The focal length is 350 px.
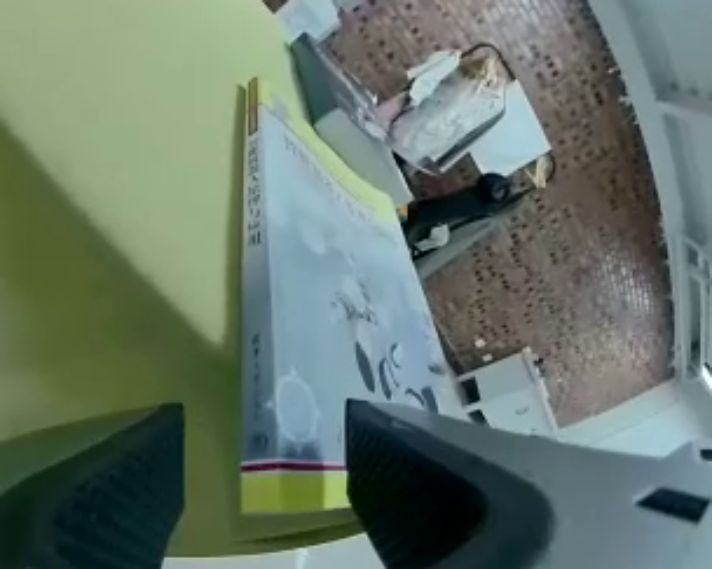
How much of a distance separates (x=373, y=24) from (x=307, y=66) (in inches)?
89.38

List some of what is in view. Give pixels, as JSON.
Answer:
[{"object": "light book", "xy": [315, 307]}]

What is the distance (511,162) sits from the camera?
225.9cm

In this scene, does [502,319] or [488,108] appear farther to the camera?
[502,319]

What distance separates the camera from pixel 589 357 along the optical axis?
12.665ft

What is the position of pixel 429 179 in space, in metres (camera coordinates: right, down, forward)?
(0.575, -0.782, 2.644)

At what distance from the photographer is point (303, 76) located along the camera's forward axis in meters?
0.414

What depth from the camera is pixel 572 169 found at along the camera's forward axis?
8.821ft

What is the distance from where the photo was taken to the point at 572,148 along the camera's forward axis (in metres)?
2.593

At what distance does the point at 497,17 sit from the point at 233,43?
2.656 m

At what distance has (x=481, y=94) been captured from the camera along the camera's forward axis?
1.948 m

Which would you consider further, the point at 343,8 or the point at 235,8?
the point at 343,8

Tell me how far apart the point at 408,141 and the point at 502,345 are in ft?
8.312

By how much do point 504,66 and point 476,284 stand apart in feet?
6.231

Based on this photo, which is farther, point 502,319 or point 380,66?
point 502,319

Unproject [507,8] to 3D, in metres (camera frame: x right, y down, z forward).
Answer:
(1.162, -1.852, 2.035)

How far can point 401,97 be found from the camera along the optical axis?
77.59 inches

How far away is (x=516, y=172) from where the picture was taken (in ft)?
7.732
